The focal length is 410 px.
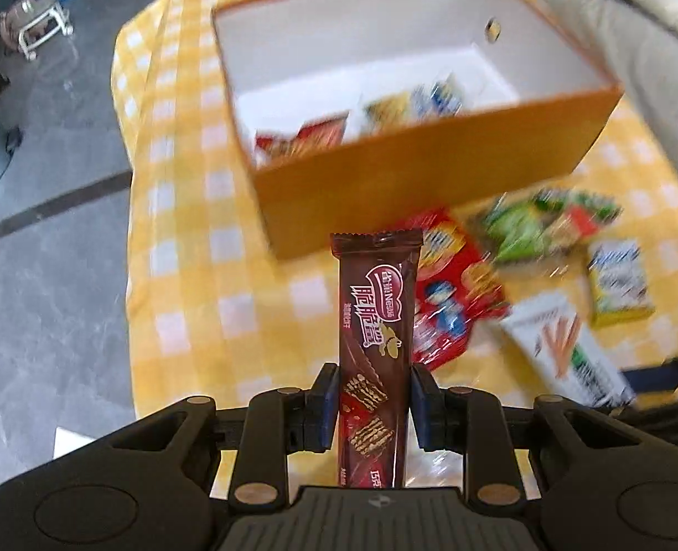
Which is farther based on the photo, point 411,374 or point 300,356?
point 300,356

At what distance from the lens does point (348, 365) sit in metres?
0.142

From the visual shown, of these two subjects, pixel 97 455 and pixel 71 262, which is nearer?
pixel 97 455

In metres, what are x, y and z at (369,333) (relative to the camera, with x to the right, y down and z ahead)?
(0.010, 0.020, 0.142)

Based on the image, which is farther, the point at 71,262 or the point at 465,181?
the point at 71,262

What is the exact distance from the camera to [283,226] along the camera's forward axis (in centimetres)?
27.8

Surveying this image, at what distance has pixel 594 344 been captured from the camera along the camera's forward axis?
24.4cm

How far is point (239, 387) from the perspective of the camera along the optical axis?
0.289 meters

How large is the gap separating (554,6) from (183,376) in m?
0.907

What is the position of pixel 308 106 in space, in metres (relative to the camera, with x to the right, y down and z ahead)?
(-0.034, -0.171, 0.397)

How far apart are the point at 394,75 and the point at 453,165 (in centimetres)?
19.9

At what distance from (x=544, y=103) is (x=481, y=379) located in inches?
8.02

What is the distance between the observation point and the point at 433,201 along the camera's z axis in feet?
1.031

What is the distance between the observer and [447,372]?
0.287m

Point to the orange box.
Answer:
(433, 171)

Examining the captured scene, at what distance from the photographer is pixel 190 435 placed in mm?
79

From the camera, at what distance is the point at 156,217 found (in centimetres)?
34.6

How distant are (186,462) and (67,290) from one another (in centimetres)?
91.9

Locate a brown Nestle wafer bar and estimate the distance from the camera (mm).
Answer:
(376, 326), 142 mm
